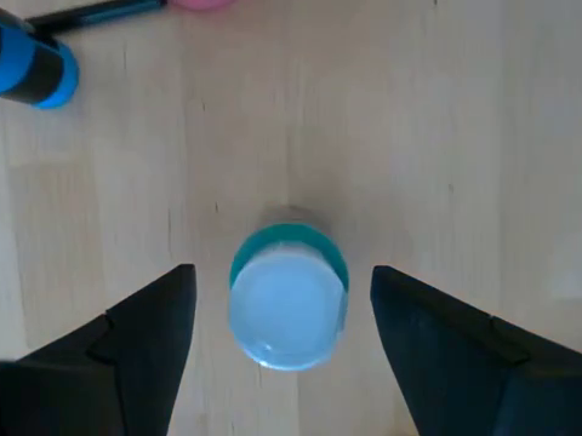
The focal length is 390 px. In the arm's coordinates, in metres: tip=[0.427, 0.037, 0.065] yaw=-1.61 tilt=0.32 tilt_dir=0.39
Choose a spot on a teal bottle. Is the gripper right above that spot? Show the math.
Teal bottle: pixel (287, 297)
Spot straight below the gripper: (289, 281)
Gap right in the picture: about 0.001 m
Gap up in the picture: about 0.002 m
Picture right, in the arm's axes = (cos(yaw), sin(yaw)) = (cos(-1.61), sin(-1.61)) = (-0.039, -0.999)
Picture up, in the arm's axes = (-sin(yaw), cos(yaw)) = (0.999, -0.039)
Move = gap right * picture right + gap up * picture up = 0.001 * (-0.039, -0.999) + 0.002 * (0.999, -0.039) = (0.002, -0.001) m
New position = tip + move = (0.427, 0.037) + (0.002, -0.001) = (0.429, 0.036) m
Distance to move = sqrt(0.002^2 + (-0.001)^2) = 0.002 m
Lined up (within 0.02 m)? 0.002 < 0.02, so yes
